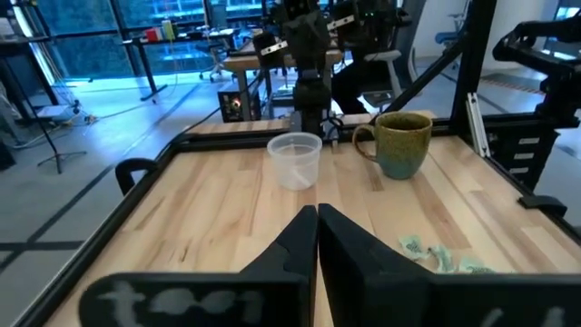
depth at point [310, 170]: 56.2 centimeters
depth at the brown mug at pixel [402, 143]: 52.8 centimeters
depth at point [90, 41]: 484.0 centimeters
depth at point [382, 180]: 59.1 centimeters
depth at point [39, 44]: 448.0 centimeters
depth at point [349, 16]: 50.6 centimeters
